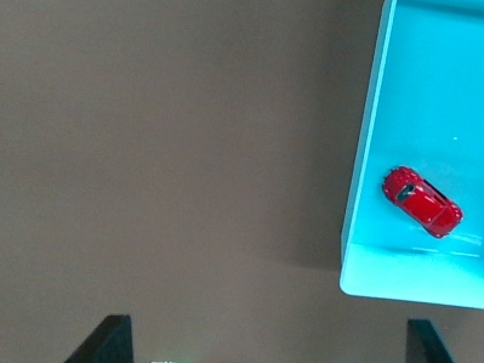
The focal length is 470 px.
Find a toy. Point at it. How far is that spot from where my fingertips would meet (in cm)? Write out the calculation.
Where the fingertips would meet: at (272, 329), depth: about 16.4 cm
Toy: at (422, 202), depth: about 44.9 cm
Ahead = object depth - fingertip depth = 44.9 - 16.4 = 28.5 cm
Right of the fingertips: about 12.4 cm
Down from the fingertips: about -1.8 cm
Straight-line distance = sqrt(ahead^2 + right^2 + down^2) = sqrt(28.5^2 + 12.4^2 + (-1.8)^2) = 31.1 cm
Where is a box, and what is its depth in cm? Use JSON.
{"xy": [364, 151], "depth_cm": 40.5}
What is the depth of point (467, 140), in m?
0.47
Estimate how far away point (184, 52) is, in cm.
44.5
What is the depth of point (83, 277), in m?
0.51
